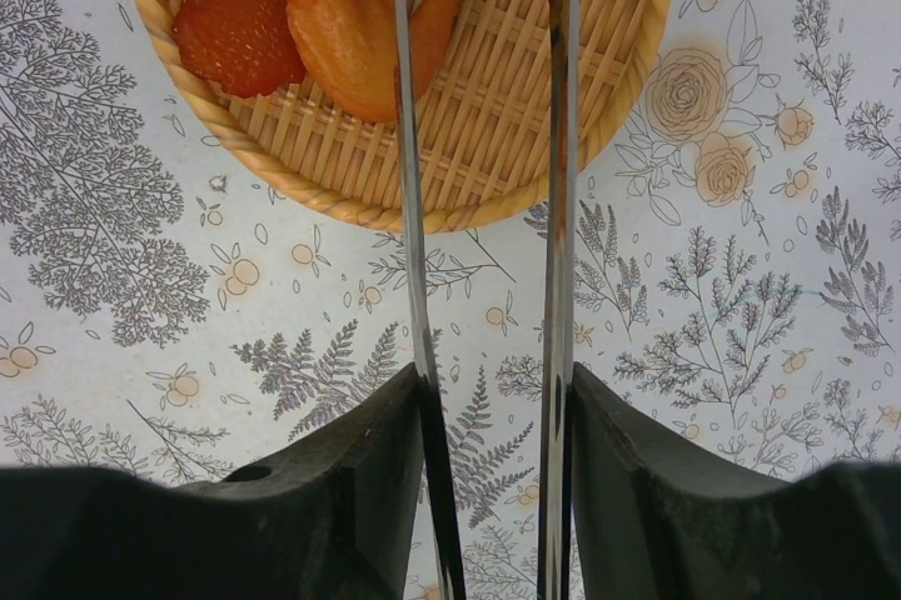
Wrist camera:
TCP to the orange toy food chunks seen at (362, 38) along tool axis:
9.0 cm
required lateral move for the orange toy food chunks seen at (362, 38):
left
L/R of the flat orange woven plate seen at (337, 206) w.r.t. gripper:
left
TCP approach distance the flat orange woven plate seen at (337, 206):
7.3 cm
